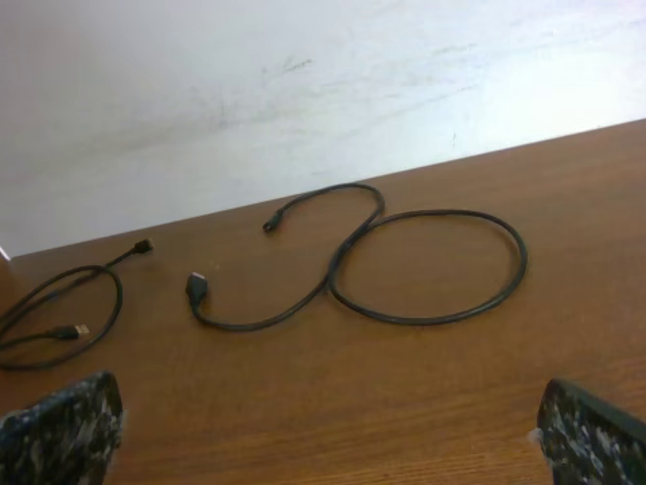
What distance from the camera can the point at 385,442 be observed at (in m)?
0.269

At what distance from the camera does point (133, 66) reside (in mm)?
551

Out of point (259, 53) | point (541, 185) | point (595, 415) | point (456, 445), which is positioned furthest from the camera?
point (259, 53)

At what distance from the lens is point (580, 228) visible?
402 mm

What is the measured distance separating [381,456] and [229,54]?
1.578 ft

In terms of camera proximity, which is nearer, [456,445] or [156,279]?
[456,445]

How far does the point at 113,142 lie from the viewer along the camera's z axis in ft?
1.962

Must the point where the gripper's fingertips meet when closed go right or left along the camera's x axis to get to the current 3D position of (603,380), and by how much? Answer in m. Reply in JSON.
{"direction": "right", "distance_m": 0.173}

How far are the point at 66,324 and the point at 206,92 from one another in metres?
0.320

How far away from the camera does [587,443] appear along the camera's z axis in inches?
3.08

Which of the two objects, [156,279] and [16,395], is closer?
[16,395]

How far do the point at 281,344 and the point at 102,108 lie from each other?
1.367 ft

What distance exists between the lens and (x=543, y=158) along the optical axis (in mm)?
541

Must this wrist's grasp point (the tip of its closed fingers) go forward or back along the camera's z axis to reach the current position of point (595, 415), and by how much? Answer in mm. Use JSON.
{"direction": "back", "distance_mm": 19}

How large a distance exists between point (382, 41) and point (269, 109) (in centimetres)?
16.6

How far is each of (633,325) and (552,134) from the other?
1.195ft

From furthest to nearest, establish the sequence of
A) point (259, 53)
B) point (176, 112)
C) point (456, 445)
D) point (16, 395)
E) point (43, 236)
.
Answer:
point (43, 236), point (176, 112), point (259, 53), point (16, 395), point (456, 445)

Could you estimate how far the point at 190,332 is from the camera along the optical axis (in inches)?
16.41

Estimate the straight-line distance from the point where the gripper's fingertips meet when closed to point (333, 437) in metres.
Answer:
0.208

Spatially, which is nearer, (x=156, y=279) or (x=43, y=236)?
(x=156, y=279)

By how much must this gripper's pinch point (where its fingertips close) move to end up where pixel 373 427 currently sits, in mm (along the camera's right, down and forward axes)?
(30, 85, 184)

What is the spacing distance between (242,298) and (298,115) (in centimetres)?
26.4

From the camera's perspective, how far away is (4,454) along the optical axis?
0.207 ft

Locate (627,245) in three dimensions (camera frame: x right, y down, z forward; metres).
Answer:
(0.264, 0.003, 0.366)

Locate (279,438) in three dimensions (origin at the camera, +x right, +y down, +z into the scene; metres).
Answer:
(-0.029, 0.130, 0.291)

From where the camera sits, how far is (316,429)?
290mm

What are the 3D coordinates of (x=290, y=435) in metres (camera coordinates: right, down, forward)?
(-0.022, 0.128, 0.291)
